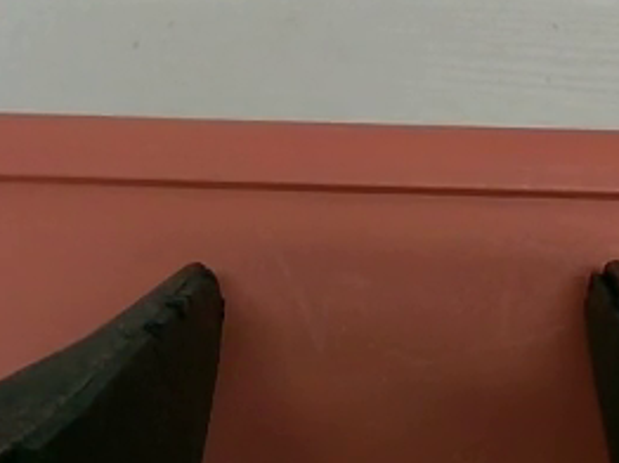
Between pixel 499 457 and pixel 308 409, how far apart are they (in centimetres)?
3.1

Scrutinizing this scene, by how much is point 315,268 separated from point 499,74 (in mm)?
169

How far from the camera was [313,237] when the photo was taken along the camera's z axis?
6.21 inches

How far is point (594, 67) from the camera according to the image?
0.976 feet

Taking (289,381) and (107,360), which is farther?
(289,381)

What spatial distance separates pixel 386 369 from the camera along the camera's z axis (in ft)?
0.50

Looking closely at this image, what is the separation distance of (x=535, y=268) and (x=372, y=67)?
0.572 feet

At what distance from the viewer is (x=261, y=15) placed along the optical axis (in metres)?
0.32

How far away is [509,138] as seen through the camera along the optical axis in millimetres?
152

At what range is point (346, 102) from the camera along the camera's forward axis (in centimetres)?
31.1

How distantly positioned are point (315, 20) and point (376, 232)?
0.18 metres

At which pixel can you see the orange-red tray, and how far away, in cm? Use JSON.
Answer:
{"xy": [428, 154], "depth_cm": 15.4}

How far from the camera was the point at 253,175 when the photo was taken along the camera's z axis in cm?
16.0

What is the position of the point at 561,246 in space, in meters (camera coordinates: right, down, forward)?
(0.041, 0.003, 0.149)

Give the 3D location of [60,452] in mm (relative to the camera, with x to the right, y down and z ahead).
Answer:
(-21, 19, 85)

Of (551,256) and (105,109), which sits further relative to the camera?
(105,109)

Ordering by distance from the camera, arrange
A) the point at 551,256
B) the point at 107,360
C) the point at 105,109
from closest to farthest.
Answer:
the point at 107,360 < the point at 551,256 < the point at 105,109

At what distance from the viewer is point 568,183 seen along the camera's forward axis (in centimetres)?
14.9
